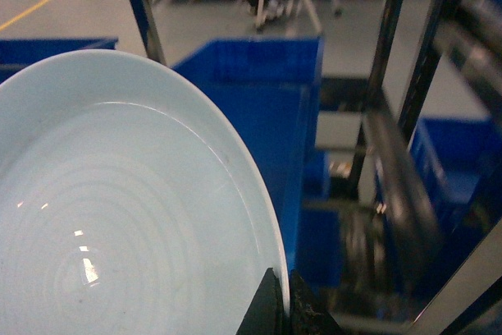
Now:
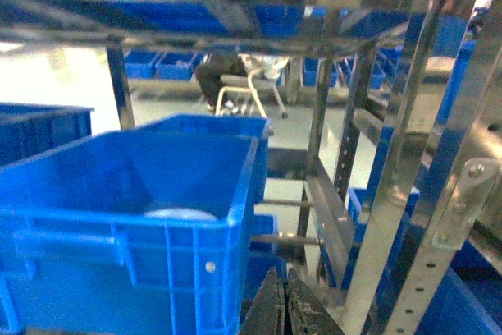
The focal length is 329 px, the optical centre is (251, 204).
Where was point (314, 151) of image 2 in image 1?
[377, 81]
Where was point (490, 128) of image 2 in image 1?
out of view
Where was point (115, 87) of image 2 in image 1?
[137, 11]
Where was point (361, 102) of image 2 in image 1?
[449, 11]
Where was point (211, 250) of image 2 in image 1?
hidden
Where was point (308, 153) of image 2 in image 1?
[369, 82]
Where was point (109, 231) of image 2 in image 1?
hidden
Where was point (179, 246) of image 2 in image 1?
hidden
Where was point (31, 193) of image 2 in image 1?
hidden
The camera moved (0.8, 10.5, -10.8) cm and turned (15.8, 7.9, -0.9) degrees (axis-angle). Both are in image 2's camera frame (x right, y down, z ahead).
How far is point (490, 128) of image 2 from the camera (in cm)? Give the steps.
Match in image 1: out of view, so can't triangulate
Depth ≈ 34.7 cm
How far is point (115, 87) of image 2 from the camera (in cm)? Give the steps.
Match in image 1: (137, 11)
Lens distortion: small
Without the rotation = (137, 11) rotated by (-15.8, -7.9, 0.9) degrees = (102, 110)
Parallax in y = 110 - 87 = 23 px
Pixels from centre = 110 - 204 = -94 px
Depth = (focal length * move down - pixels from centre * move ahead) / parallax = (329 * 10.5 - (-94) * (-10.8)) / 23 = (3454.5 - 1015.2) / 23 = 2439.3 / 23 = 106.1 cm
